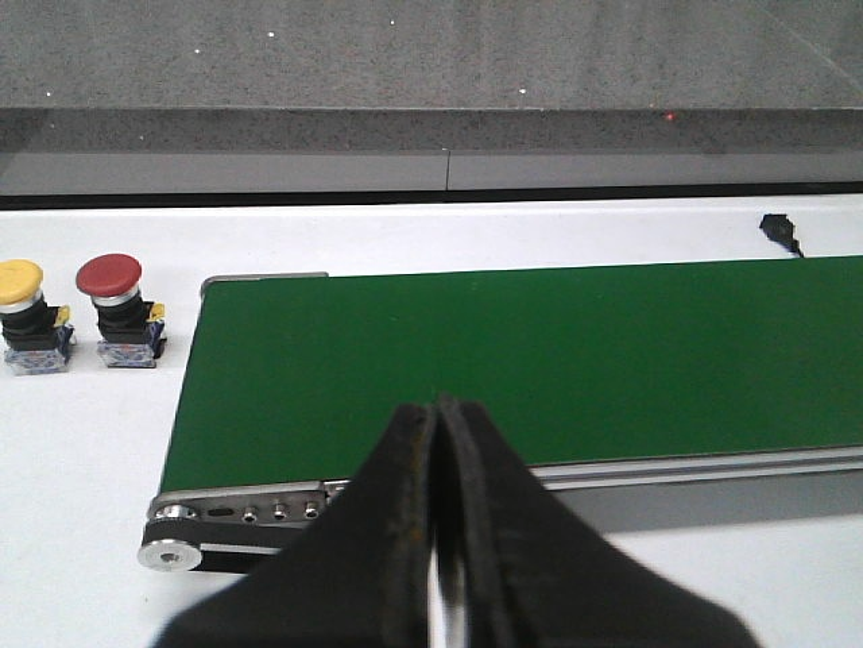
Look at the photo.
object width the red button at column 109, row 280 (millimetres): 38
